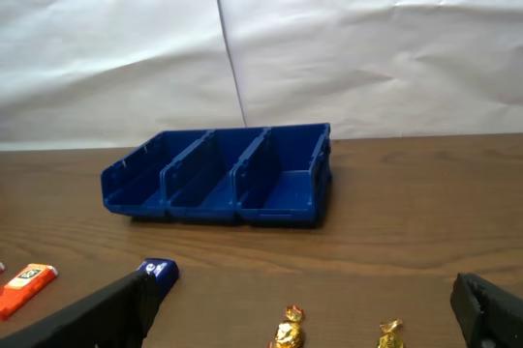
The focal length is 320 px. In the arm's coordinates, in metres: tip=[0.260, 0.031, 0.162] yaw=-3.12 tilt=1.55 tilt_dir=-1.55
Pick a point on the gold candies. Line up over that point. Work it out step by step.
Gold candies: at (289, 327)
Spot straight below the gripper: below the image
Error right in the image ~ -0.039 m
Error up in the image ~ 0.095 m
Image right, in the arm's axes = (cos(yaw), sin(yaw)) = (cos(-3.12), sin(-3.12)) = (-1.000, -0.022)
Image up, in the arm's axes = (-sin(yaw), cos(yaw)) = (0.022, -1.000)
Move = error right * image right + error up * image up = -0.039 * (-1.000, -0.022) + 0.095 * (0.022, -1.000) = (0.041, -0.094) m
Goal = tip + move = (0.260, 0.031) + (0.041, -0.094) = (0.301, -0.063) m
Distance to move = sqrt(0.041**2 + (-0.094)**2) = 0.103 m
Already lined up (within 0.02 m)? 0.103 >= 0.02, so no
